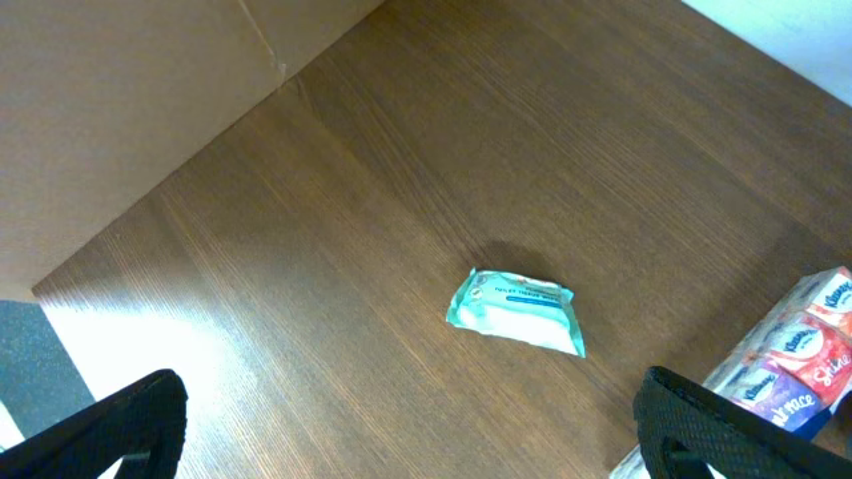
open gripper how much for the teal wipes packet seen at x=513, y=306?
0.057 m
